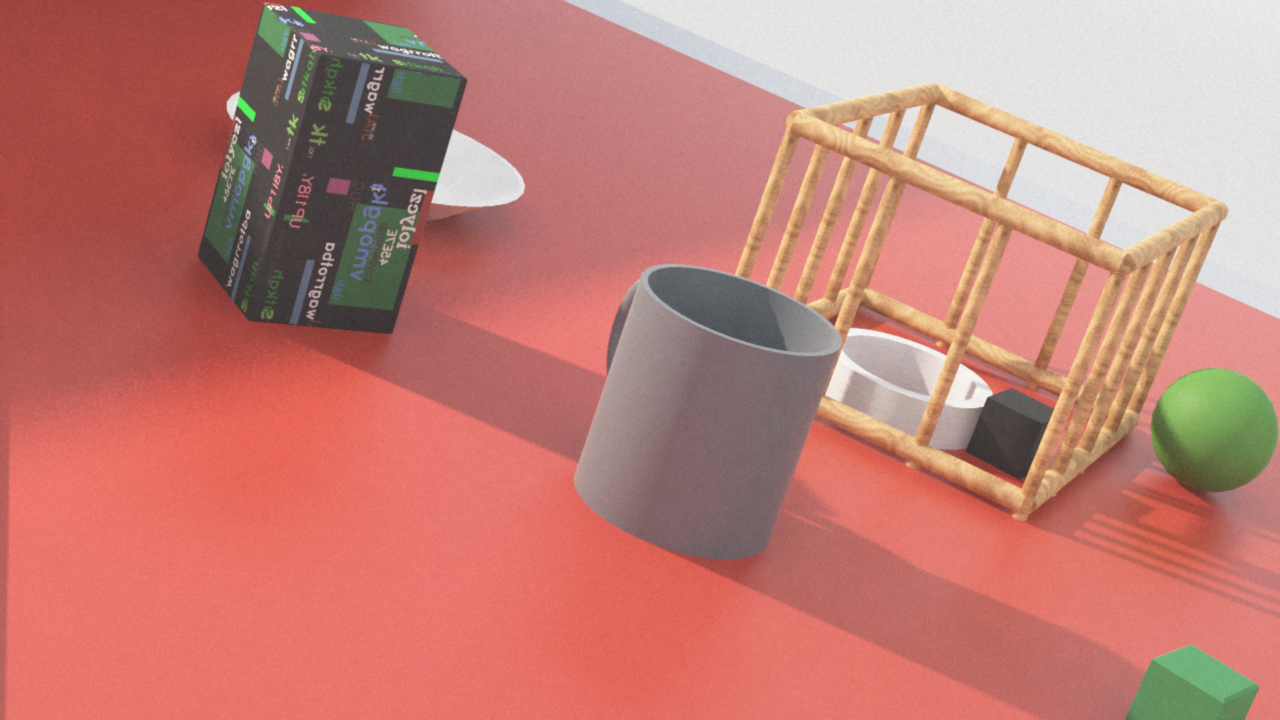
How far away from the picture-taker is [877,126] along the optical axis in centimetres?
556.4

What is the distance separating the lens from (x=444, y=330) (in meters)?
1.080

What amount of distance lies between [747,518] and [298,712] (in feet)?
0.869

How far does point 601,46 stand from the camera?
1765 millimetres

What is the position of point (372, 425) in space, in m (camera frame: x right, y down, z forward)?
(-0.113, 0.028, 0.949)

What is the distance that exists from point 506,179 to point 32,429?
471mm

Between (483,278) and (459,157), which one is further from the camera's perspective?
(459,157)

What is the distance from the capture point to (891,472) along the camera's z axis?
1.092 meters

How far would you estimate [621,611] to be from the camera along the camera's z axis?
86.1 centimetres

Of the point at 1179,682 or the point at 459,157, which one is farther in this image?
the point at 459,157

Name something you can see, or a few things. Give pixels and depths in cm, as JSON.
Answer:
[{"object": "mug", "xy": [704, 410], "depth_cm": 90.6}]

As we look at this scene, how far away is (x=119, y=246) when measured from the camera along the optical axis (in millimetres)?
1048

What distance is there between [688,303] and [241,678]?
0.316 meters

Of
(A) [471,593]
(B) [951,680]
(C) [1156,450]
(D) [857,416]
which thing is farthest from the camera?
(C) [1156,450]

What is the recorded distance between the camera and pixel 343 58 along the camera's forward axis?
977mm

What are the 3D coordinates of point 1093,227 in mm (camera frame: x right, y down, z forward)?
(253, -74, 1255)

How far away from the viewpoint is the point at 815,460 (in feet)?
3.525

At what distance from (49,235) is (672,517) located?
1.080ft
